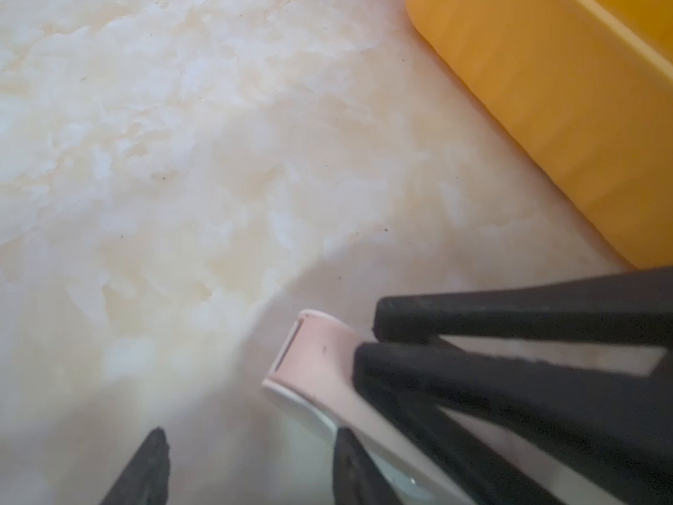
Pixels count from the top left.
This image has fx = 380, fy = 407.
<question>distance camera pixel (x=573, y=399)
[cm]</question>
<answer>approximately 7.7 cm</answer>
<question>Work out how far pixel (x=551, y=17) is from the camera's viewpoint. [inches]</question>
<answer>approximately 6.8 in</answer>
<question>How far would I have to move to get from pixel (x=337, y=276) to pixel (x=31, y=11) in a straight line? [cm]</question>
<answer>approximately 20.9 cm</answer>
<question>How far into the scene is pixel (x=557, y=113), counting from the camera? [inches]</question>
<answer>approximately 7.5 in</answer>
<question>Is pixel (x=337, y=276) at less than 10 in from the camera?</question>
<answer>yes</answer>
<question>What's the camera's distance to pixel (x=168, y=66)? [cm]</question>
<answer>approximately 17.8 cm</answer>
